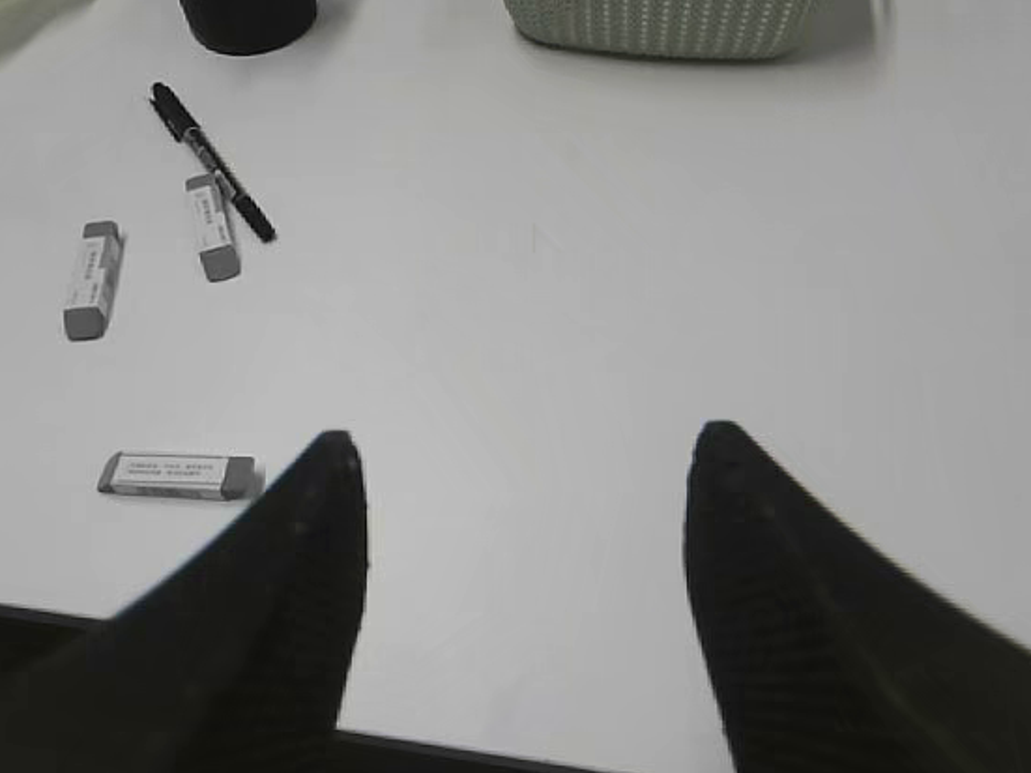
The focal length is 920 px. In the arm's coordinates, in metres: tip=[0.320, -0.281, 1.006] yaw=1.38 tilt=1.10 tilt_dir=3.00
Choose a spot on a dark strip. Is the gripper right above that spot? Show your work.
Dark strip: pixel (12, 633)
Going straight down, the gripper lands: below the image
Offset right in the image ~ -0.201 m
Offset up in the image ~ 0.063 m
Image right, in the arm's axes = (cos(yaw), sin(yaw)) = (cos(1.38), sin(1.38)) = (0.190, 0.982)
Image up, in the arm's axes = (-sin(yaw), cos(yaw)) = (-0.982, 0.190)
Move = offset right * image right + offset up * image up = -0.201 * (0.190, 0.982) + 0.063 * (-0.982, 0.190) = (-0.100, -0.185) m
Target = tip + move = (0.320, -0.281) + (-0.100, -0.185) = (0.220, -0.466) m
Length of the move = sqrt((-0.100)**2 + (-0.185)**2) = 0.210 m
Lined up (within 0.02 m)? 0.210 >= 0.02, so no
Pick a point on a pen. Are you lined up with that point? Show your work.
Pen: pixel (212, 161)
Going straight down, the gripper lands: below the image
Offset right in the image ~ -0.172 m
Offset up in the image ~ 0.294 m
Image right, in the arm's axes = (cos(yaw), sin(yaw)) = (cos(1.38), sin(1.38)) = (0.190, 0.982)
Image up, in the arm's axes = (-sin(yaw), cos(yaw)) = (-0.982, 0.190)
Move = offset right * image right + offset up * image up = -0.172 * (0.190, 0.982) + 0.294 * (-0.982, 0.190) = (-0.321, -0.113) m
Target = tip + move = (0.320, -0.281) + (-0.321, -0.113) = (-0.001, -0.394) m
Length of the move = sqrt((-0.321)**2 + (-0.113)**2) = 0.340 m
Lined up (within 0.02 m)? 0.340 >= 0.02, so no
